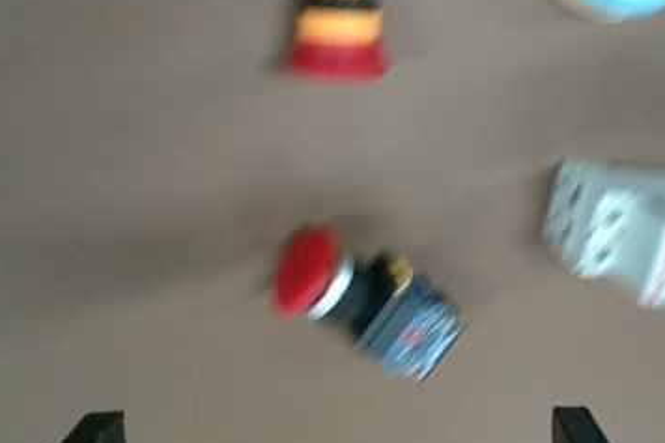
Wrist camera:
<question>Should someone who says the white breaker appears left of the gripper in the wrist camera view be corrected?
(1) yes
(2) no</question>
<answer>1</answer>
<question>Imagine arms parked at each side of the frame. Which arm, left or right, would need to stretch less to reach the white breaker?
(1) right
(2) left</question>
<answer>1</answer>
